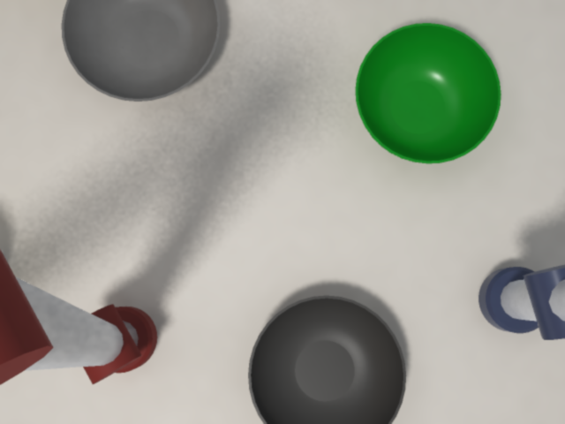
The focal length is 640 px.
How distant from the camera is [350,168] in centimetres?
77.1

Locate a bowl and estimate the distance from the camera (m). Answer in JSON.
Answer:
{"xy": [139, 44], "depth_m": 0.789}

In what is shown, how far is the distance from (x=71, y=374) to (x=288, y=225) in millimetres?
304

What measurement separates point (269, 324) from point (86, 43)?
0.399 m

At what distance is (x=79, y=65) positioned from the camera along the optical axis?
0.751m

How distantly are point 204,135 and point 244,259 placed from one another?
157 millimetres

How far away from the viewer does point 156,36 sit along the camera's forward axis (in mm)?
790

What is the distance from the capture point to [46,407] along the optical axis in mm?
737

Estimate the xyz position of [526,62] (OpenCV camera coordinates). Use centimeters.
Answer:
(29.8, -18.3, 78.6)

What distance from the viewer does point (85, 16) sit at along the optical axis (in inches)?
30.44

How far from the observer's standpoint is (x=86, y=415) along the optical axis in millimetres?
736

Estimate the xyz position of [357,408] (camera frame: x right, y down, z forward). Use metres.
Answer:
(0.085, 0.221, 0.725)

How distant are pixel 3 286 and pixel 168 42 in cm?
63.6

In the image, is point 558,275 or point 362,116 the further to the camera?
point 362,116

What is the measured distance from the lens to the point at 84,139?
77.8 cm

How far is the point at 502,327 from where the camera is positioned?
2.341ft

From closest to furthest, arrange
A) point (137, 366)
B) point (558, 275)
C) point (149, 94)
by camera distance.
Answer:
point (558, 275) → point (137, 366) → point (149, 94)

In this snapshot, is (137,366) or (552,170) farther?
(552,170)
